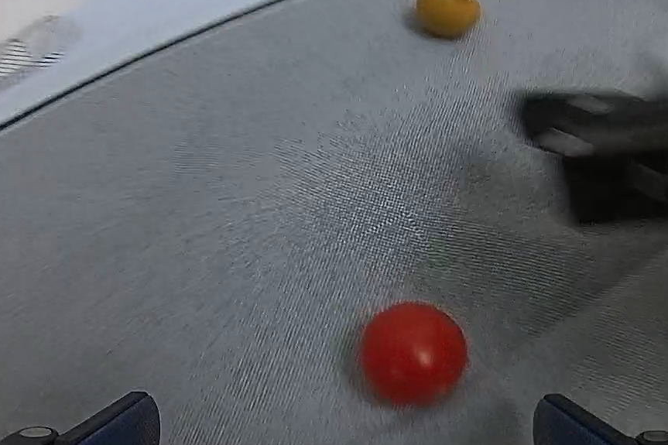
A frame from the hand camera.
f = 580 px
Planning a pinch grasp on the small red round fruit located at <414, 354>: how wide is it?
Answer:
0.031 metres.
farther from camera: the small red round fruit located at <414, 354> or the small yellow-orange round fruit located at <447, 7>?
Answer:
The small yellow-orange round fruit.
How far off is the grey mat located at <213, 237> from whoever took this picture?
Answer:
0.198 metres.
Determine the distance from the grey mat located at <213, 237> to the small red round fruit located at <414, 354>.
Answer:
0.086 metres.
